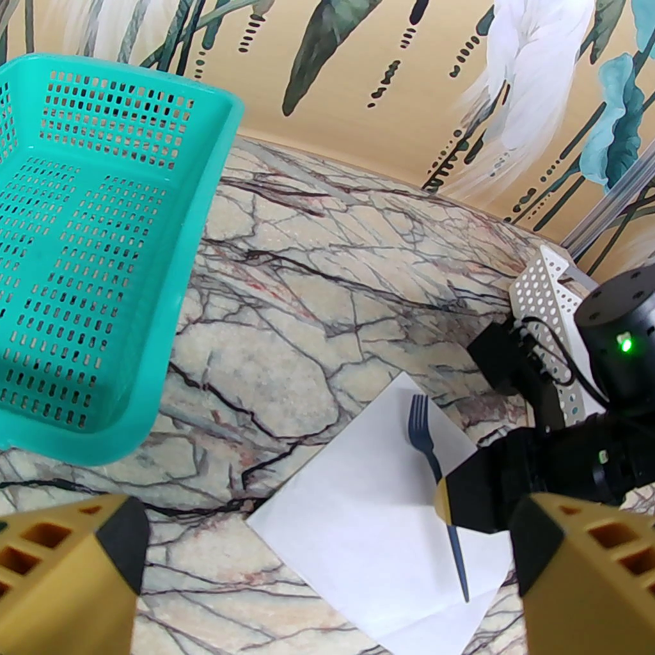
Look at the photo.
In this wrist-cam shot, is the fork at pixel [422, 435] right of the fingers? yes
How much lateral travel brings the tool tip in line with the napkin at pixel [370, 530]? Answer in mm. It's 38 millimeters right.
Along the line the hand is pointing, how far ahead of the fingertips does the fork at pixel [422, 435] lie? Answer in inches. Around 7.9 inches forward.
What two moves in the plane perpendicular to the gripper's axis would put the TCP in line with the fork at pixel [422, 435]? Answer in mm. It's 91 millimeters right and 168 millimeters down in the gripper's frame.
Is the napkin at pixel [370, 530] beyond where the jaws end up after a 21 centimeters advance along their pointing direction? no
